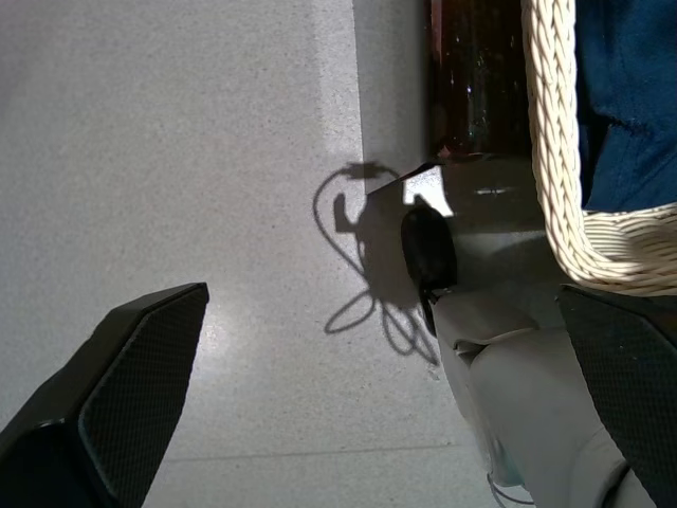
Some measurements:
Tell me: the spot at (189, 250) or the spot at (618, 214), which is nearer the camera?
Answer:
That's the spot at (618, 214).
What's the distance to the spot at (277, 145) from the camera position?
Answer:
23 inches.
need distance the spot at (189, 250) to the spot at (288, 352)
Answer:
My estimate is 8 inches.
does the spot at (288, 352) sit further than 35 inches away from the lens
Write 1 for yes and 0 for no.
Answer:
0
